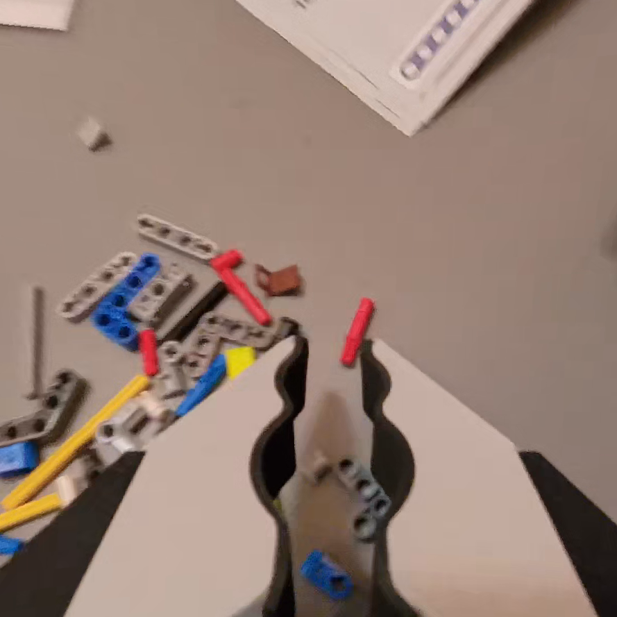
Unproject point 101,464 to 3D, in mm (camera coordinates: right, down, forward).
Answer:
(-62, 49, 167)

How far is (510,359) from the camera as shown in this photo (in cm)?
18.2

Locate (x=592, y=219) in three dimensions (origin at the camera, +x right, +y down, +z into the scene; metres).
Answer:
(0.103, -0.029, 0.204)

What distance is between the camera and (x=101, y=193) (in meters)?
0.215

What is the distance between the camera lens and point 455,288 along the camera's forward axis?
19.4 cm

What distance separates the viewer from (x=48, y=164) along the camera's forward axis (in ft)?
0.724

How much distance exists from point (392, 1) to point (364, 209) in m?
0.085

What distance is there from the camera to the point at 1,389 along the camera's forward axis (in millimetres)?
183

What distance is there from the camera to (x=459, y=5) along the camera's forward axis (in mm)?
229

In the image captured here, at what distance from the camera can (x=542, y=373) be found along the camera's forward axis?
0.179 metres

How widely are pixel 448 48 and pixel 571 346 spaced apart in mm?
121

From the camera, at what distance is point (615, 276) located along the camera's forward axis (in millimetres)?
194

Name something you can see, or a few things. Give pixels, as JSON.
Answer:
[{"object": "small red pin", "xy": [355, 331]}]
